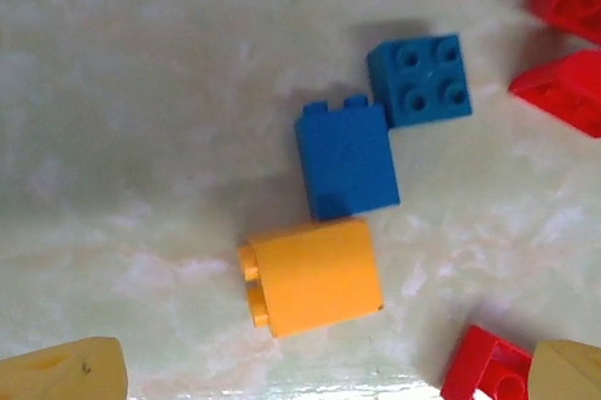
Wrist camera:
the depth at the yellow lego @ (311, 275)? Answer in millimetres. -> The yellow lego @ (311, 275) is at a depth of 165 millimetres.
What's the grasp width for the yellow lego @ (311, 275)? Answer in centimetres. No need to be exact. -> For the yellow lego @ (311, 275), the width is 3 centimetres.
